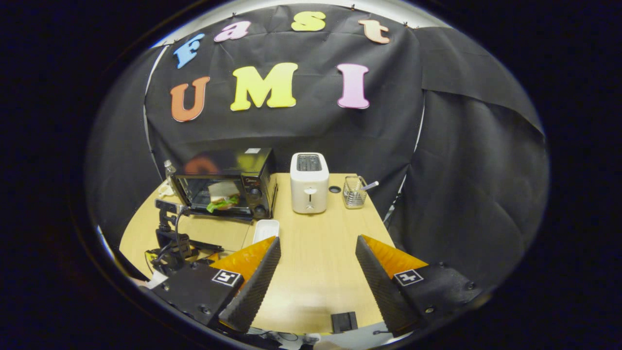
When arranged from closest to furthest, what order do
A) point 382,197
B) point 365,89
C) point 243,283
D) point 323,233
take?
point 243,283, point 323,233, point 365,89, point 382,197

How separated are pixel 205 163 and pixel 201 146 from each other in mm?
478

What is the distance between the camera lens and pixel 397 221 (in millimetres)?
964

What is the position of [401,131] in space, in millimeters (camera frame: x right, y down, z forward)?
(503, -301, 739)

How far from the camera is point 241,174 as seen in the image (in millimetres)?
401

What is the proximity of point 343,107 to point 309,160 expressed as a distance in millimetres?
396

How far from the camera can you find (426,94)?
0.560 metres

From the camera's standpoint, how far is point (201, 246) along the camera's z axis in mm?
326

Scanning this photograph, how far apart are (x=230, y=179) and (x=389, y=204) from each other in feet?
3.339

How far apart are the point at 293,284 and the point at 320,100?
0.843m

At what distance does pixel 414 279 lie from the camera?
0.055 m

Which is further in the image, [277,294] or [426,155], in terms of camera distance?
[426,155]

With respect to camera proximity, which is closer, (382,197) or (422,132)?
(422,132)

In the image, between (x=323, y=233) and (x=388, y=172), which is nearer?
(x=323, y=233)

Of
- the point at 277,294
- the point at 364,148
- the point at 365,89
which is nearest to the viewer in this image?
the point at 277,294

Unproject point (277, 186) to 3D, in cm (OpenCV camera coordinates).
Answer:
(-15.1, 3.7, 67.1)

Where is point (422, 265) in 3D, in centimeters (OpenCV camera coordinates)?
(7.6, 6.8, 7.0)

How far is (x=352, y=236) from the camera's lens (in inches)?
17.46

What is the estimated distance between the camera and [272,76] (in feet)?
2.039

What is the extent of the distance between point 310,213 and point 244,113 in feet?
2.200

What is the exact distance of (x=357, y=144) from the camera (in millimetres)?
799

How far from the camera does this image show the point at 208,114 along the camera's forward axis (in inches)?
27.04

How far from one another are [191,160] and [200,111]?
0.459 meters
